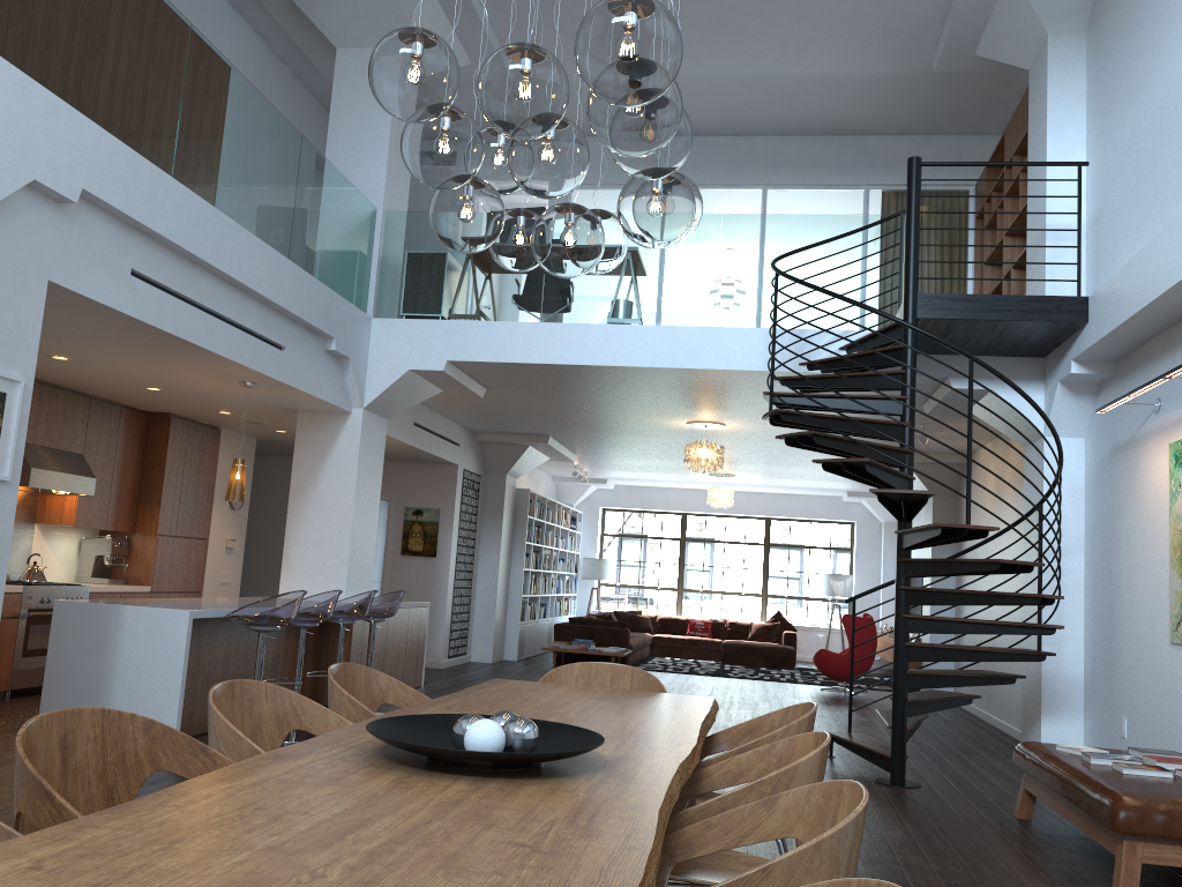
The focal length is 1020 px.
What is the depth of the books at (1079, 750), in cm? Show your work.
Opposite edges: (1055, 748), (1109, 750)
True span ≈ 29.0 cm
Span in the image = √((1109 − 1055)² + (750 − 748)²) = 54 px
Depth = focal length × true span ÷ span in the image = 1020 × 29.0 ÷ 54 = 547.8 cm
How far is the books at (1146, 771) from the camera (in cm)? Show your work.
Opposite edges: (1112, 767), (1174, 776)
True span ≈ 30.7 cm
Span in the image = √((1174 − 1112)² + (776 − 767)²) = 63 px
Depth = focal length × true span ÷ span in the image = 1020 × 30.7 ÷ 63 = 497.0 cm
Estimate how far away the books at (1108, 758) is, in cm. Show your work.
Opposite edges: (1081, 758), (1141, 759)
True span ≈ 30.8 cm
Span in the image = √((1141 − 1081)² + (759 − 758)²) = 60 px
Depth = focal length × true span ÷ span in the image = 1020 × 30.8 ÷ 60 = 523.6 cm
